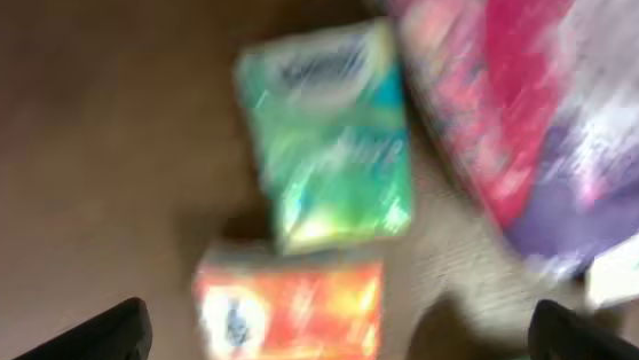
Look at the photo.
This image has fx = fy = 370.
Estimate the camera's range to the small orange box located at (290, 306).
I'd estimate 15.4 cm.
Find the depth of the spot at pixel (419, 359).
19.4 cm from the camera.
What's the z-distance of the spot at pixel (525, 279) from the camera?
Depth: 18.4 cm.
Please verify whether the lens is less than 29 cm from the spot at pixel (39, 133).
Yes.
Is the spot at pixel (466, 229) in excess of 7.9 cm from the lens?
Yes.
